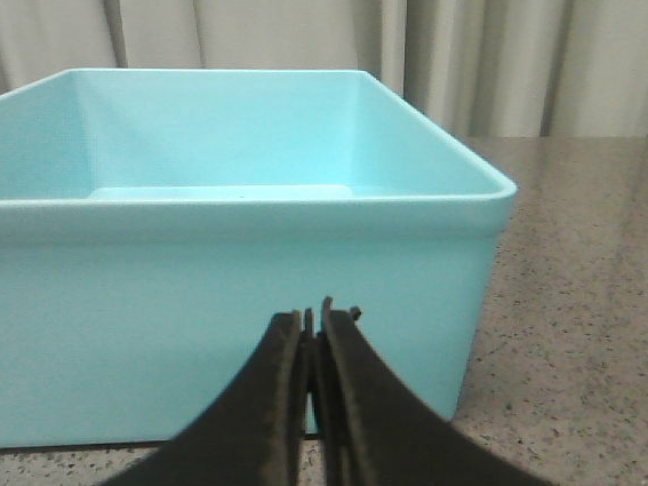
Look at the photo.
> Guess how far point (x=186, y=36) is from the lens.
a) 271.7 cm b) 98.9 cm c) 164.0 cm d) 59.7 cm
d)
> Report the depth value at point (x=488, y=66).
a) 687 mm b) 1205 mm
a)
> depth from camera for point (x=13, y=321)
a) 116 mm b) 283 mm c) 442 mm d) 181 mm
d)
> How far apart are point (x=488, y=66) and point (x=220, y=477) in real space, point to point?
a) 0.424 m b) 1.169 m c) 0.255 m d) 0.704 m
d)
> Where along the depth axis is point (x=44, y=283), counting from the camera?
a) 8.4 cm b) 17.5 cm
b)
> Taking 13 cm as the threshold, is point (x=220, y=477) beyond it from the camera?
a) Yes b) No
b)
